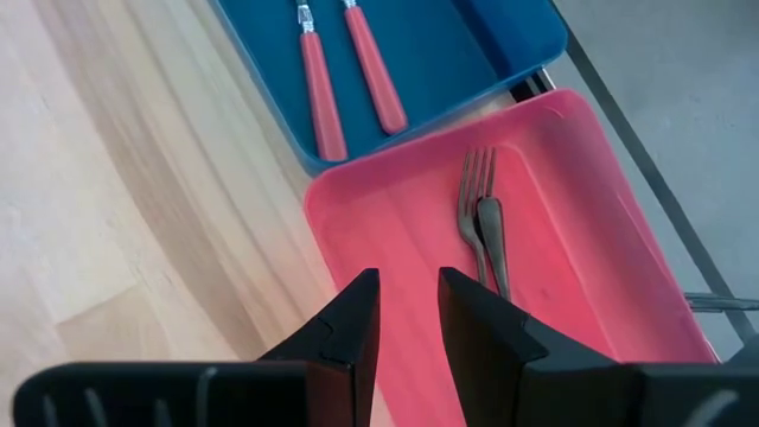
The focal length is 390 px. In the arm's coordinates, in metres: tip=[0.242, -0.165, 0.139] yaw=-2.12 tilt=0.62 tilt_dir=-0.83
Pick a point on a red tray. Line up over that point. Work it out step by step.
Red tray: pixel (569, 273)
Where the gripper would land: (348, 297)
Error right in the picture: about 0.164 m
Error up in the picture: about 0.019 m
Picture right, in the arm's axes = (cos(yaw), sin(yaw)) = (cos(-2.12), sin(-2.12)) = (-0.522, -0.853)
Picture up, in the arm's axes = (-sin(yaw), cos(yaw)) = (0.853, -0.522)
Move = error right * picture right + error up * picture up = 0.164 * (-0.522, -0.853) + 0.019 * (0.853, -0.522) = (-0.069, -0.150) m
Target = tip + move = (0.242, -0.165) + (-0.069, -0.150) = (0.173, -0.315) m
Length of the move = sqrt((-0.069)^2 + (-0.150)^2) = 0.165 m
Lined up before the move (within 0.02 m)? 0.165 >= 0.02, so no
